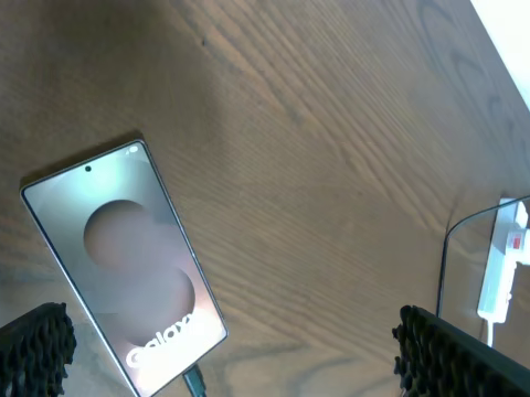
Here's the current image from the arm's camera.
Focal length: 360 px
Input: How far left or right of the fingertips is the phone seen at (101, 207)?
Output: 0.086 meters to the left
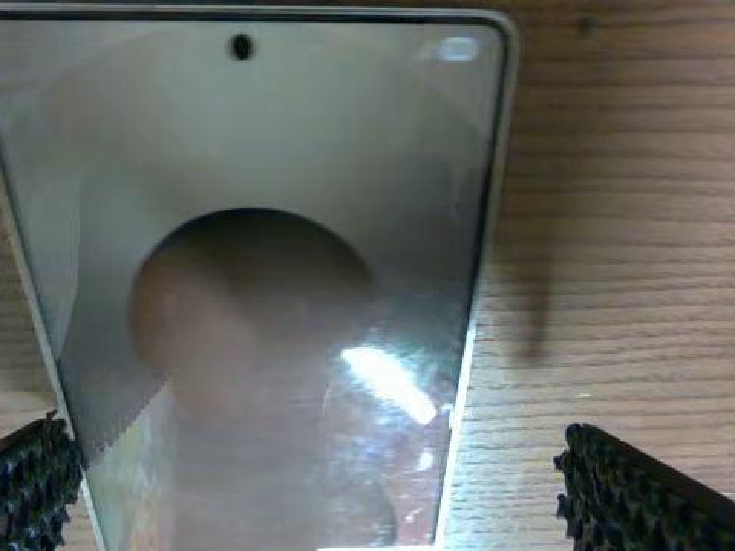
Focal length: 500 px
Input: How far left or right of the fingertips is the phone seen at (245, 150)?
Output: 0.012 meters to the left
